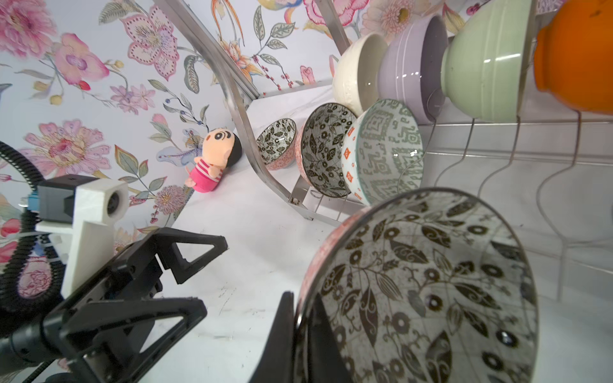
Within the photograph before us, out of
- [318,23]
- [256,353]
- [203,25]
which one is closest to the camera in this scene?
[256,353]

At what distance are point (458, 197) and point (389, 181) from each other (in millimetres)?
183

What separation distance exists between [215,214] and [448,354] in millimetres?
510

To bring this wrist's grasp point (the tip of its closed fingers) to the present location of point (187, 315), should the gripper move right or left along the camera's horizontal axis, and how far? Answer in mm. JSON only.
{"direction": "left", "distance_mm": 83}

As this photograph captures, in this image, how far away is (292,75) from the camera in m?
0.655

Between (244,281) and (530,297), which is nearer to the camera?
(530,297)

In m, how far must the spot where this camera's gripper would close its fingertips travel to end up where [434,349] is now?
0.089

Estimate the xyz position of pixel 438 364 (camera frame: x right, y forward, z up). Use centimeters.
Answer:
(7.5, 11.5, -9.2)

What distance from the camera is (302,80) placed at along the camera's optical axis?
2.133 ft

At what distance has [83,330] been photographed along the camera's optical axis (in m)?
0.138

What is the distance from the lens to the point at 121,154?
587 mm

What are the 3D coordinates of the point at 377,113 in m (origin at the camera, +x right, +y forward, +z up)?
(0.090, 0.243, 0.073)

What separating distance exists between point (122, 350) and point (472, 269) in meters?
0.239

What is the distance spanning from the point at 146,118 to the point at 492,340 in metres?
0.778

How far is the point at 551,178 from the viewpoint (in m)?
0.214

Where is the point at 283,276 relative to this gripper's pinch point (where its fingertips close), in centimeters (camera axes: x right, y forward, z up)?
(-2.2, 24.1, -9.0)

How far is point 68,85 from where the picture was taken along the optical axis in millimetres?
500

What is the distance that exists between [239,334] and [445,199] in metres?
0.350

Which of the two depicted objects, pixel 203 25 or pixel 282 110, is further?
pixel 203 25

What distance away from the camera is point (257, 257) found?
0.387m

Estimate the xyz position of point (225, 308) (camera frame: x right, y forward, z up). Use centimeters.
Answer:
(-12.6, 36.9, -20.6)

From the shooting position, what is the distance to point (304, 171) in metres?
0.257

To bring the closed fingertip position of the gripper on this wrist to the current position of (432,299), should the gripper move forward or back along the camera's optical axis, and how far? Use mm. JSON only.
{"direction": "forward", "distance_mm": 34}

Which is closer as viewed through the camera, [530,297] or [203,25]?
[530,297]

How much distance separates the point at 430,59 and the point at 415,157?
104 millimetres

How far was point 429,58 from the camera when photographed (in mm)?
238

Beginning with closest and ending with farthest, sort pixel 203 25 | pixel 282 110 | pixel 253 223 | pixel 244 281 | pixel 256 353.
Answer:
pixel 256 353 → pixel 244 281 → pixel 253 223 → pixel 282 110 → pixel 203 25
